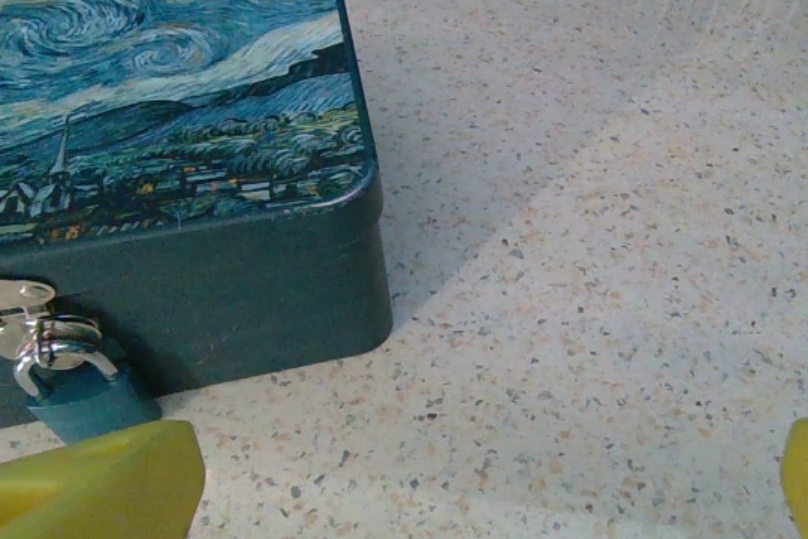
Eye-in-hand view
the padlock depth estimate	153 mm
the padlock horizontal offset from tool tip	Left by 104 mm
